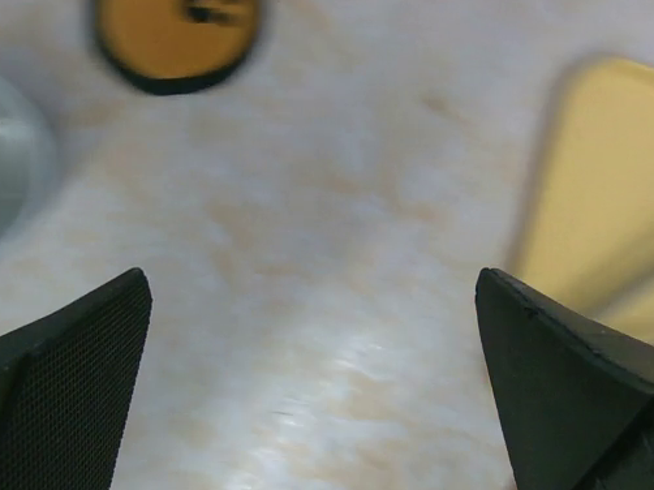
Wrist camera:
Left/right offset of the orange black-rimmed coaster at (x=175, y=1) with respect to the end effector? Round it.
Left 7cm.

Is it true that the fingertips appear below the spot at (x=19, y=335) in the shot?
No.

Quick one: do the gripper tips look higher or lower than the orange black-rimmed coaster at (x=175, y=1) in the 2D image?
Lower.

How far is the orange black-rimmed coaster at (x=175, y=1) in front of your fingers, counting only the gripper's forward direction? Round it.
18cm.

